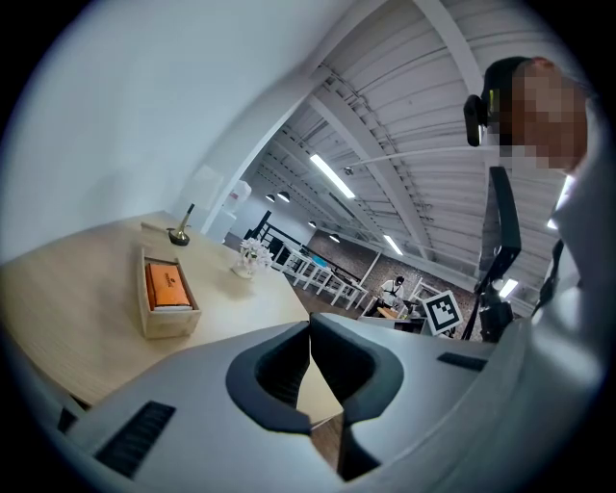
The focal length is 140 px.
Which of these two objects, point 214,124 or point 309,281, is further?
point 309,281

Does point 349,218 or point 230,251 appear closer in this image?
point 230,251

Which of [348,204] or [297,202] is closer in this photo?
[348,204]

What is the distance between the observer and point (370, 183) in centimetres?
298.9

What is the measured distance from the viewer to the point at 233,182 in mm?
1313

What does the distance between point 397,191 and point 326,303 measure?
3.031 meters

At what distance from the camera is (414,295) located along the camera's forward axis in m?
3.729

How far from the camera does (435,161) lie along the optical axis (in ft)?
4.884

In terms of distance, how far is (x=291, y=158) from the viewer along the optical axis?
398.7 centimetres

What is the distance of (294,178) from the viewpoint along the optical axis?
475.3 centimetres

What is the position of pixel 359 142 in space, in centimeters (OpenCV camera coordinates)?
(69.2, -140.9, 172.5)

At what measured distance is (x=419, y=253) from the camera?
4.165 m

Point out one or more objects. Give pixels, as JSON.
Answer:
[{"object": "pack", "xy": [166, 285]}, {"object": "box", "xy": [169, 318]}]

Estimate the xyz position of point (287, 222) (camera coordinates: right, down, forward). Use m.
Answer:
(-0.792, -0.754, 5.073)

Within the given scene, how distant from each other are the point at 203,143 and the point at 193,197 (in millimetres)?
518

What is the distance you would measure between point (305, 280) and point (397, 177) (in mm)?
3226

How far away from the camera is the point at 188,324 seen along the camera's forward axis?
0.236 m

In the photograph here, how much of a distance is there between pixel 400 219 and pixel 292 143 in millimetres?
3351
